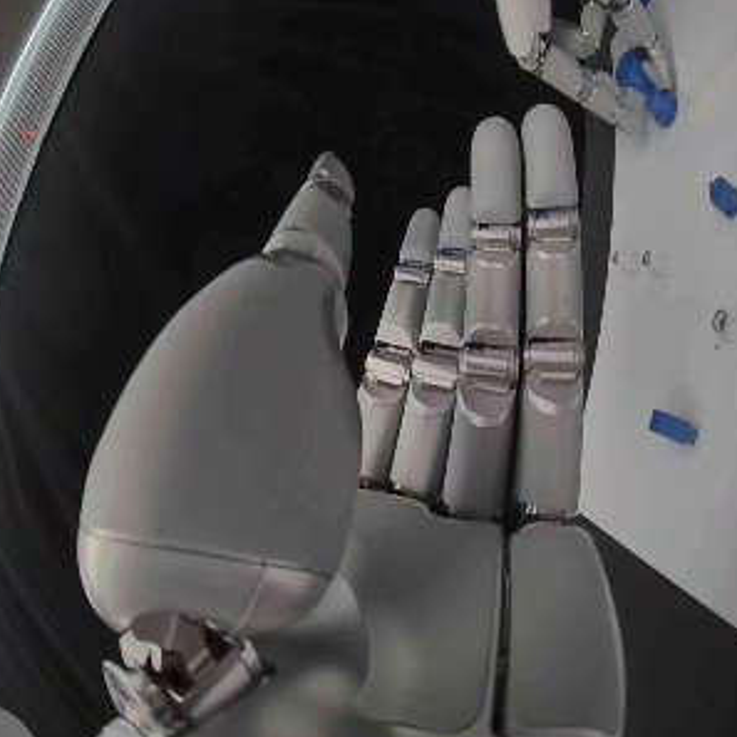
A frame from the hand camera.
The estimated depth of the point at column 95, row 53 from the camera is 69 cm.
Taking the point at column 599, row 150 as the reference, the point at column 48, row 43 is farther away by 30 cm.
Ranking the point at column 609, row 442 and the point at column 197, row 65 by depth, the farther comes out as the point at column 197, row 65.
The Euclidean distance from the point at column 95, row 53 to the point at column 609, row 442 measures 150 cm.
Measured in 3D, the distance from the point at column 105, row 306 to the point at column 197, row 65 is 55 cm.
